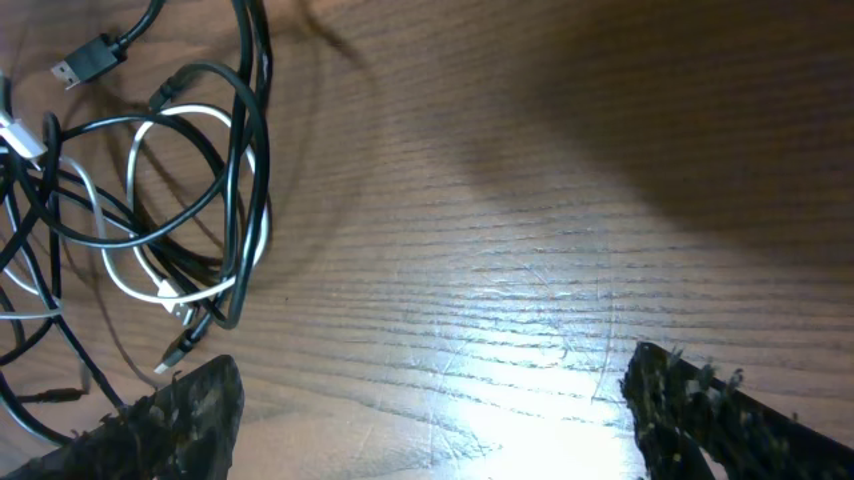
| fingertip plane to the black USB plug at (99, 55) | 169 millimeters |
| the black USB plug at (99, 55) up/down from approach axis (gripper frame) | Up 65 millimeters |
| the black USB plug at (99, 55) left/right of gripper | Left |
